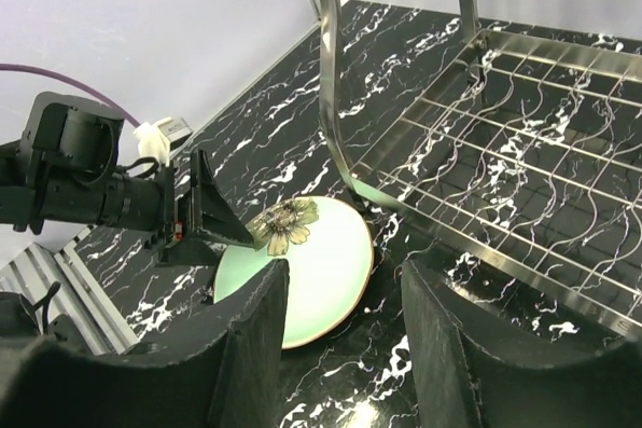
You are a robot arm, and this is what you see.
For the part of the dish rack at (540, 156) to be kept by the crop, which half of the frame should be trimmed off, left or right?
=> left
To centre the dish rack at (540, 156) in the next shot, should the wrist yaw left or right?
=> right
